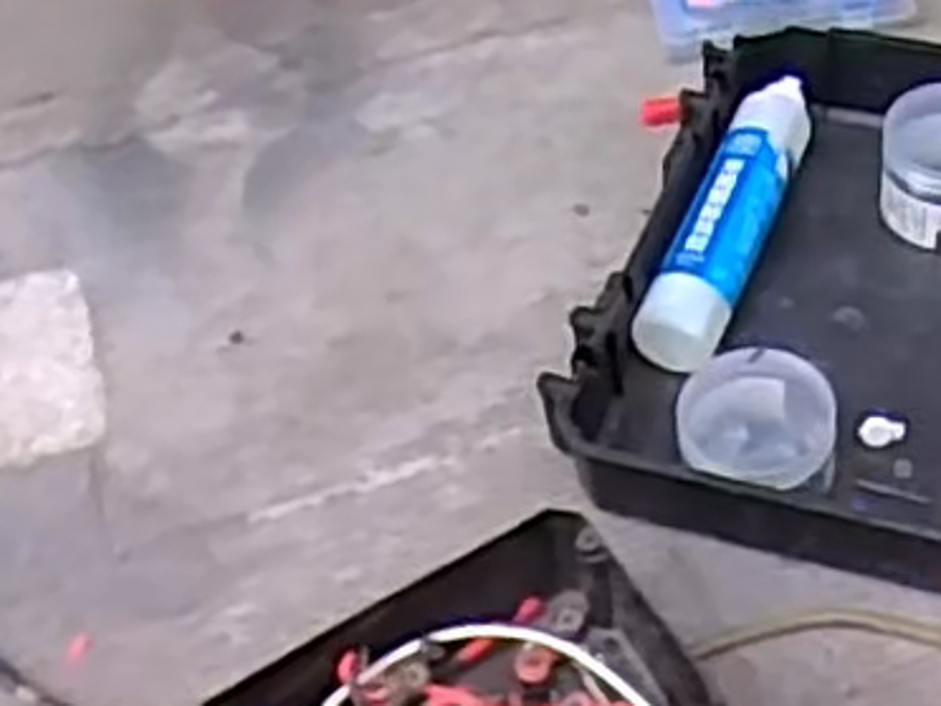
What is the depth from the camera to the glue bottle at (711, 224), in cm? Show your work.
Edge pixels: (798, 77), (655, 366)
Physical size across the view ≈ 19.8 cm
Apparent size = √((798 − 655)² + (366 − 77)²) = 322 px
Focal length ≈ 1670 px
Depth = focal length × physical size / apparent size = 1670 × 19.8 / 322 = 102.7 cm
